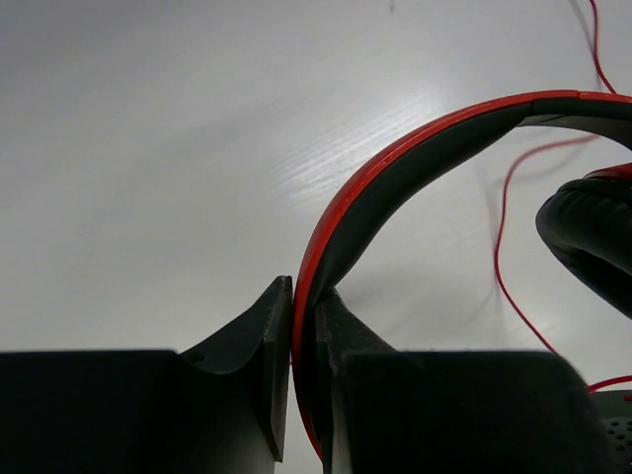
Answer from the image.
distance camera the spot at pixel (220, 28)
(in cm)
Roughly 35.8 centimetres.
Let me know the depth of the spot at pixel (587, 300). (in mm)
Roughly 352 millimetres from the viewpoint.
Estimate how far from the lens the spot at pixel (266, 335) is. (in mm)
Approximately 88 millimetres.
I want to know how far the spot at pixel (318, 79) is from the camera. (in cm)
Estimated at 35.7 centimetres.
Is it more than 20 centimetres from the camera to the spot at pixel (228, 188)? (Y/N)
Y.
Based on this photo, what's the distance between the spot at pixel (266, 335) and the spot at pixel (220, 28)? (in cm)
35.8 centimetres or so.
